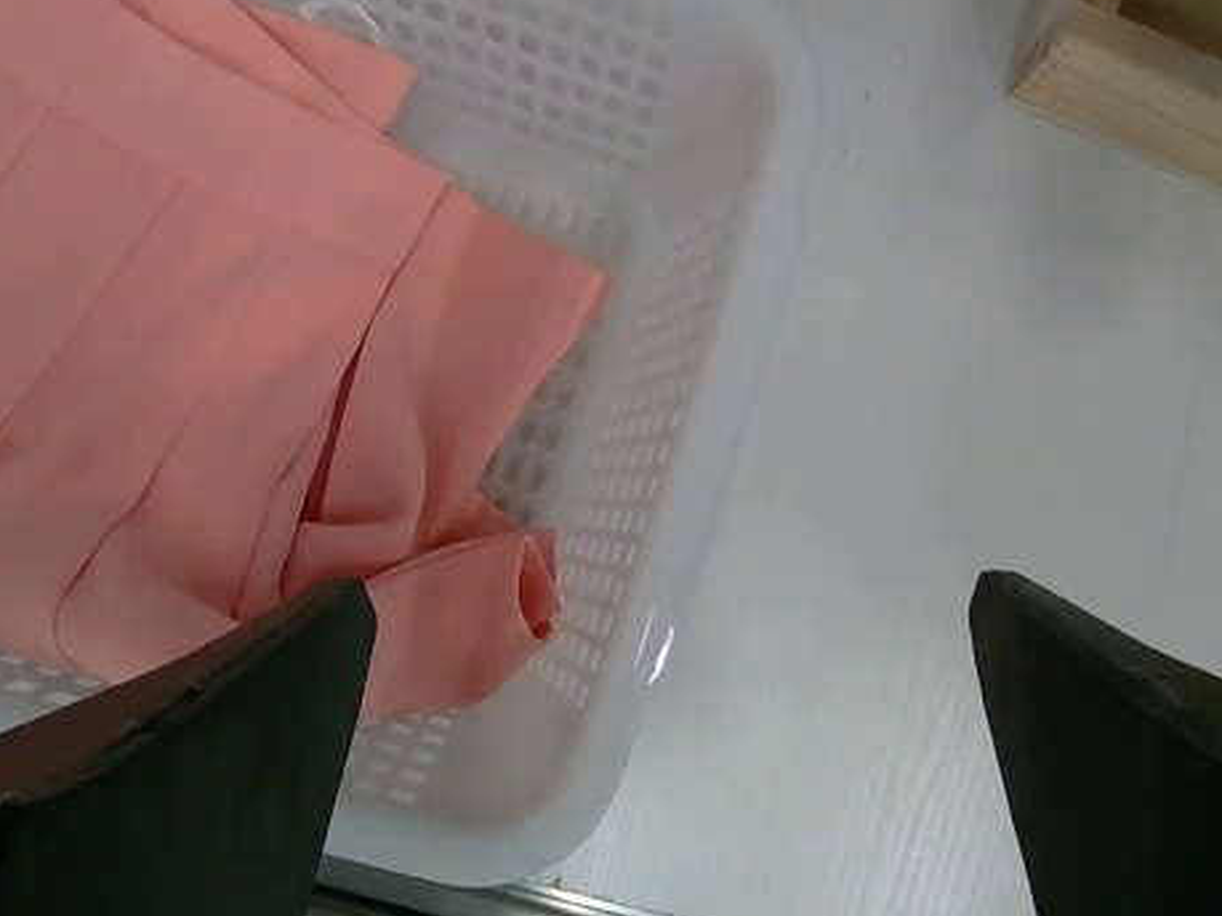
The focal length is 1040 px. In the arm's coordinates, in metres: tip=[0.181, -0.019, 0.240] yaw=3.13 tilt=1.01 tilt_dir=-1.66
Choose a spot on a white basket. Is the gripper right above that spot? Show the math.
White basket: at (611, 94)
Going straight down, the gripper lands at: (625, 597)
Gap right in the image ≈ -0.001 m
Gap up in the image ≈ 0.167 m
Image right, in the arm's axes = (cos(yaw), sin(yaw)) = (cos(3.13), sin(3.13)) = (-1.000, 0.012)
Image up, in the arm's axes = (-sin(yaw), cos(yaw)) = (-0.012, -1.000)
Move = gap right × image right + gap up × image up = -0.001 × (-1.000, 0.012) + 0.167 × (-0.012, -1.000) = (-0.001, -0.167) m
Goal = tip + move = (0.181, -0.019) + (-0.001, -0.167) = (0.180, -0.186) m
Distance to move = √((-0.001)² + (-0.167)²) = 0.167 m
Lined up (within 0.02 m)? 0.167 ≥ 0.02, so no
